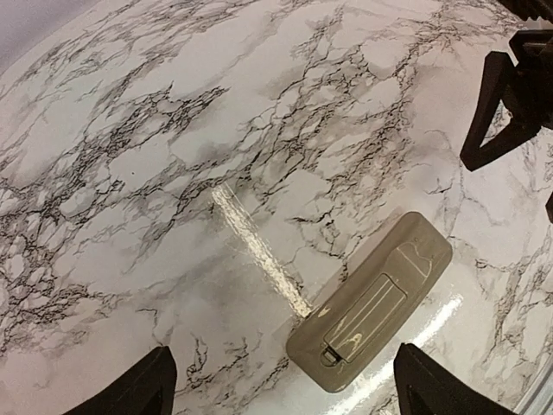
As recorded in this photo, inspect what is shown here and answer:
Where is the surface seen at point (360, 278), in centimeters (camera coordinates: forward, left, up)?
(17.4, -4.9, -4.0)

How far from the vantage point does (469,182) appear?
0.719ft

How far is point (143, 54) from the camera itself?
0.261 m

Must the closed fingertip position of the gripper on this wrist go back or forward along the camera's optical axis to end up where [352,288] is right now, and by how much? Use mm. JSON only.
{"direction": "forward", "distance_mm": 78}

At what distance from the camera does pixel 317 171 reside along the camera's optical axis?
0.715ft

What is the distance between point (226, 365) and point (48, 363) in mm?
155

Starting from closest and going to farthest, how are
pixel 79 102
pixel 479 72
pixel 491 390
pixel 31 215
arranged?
pixel 491 390 < pixel 31 215 < pixel 79 102 < pixel 479 72

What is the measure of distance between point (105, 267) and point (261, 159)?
0.146 m

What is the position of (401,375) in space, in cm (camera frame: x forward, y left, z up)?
(8.6, -4.2, -5.7)

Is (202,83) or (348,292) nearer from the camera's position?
(348,292)

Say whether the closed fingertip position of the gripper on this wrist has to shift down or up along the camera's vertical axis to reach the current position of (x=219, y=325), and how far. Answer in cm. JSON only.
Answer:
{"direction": "down", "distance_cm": 2.1}

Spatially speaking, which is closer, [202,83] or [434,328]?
[434,328]

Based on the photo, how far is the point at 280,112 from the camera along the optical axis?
235 mm

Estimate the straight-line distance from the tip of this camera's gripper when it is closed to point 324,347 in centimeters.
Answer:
7.3

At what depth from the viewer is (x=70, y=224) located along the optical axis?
20.0cm

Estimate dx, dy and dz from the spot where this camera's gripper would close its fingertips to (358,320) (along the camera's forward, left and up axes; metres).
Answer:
(0.070, -0.044, -0.011)

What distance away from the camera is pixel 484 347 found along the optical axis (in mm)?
175

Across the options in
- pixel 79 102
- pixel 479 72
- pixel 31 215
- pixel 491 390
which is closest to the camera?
pixel 491 390

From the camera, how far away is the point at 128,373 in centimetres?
7.0

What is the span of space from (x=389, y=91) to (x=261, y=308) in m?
0.221

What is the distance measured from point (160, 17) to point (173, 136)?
19.7 cm

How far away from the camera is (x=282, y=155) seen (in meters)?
0.222

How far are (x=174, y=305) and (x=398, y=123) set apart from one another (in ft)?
0.764

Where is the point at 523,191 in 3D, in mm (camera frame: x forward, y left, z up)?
(219, -237, 22)

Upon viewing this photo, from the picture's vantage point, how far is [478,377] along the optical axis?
16.7 centimetres

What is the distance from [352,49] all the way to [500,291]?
269mm

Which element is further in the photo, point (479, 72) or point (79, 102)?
point (479, 72)
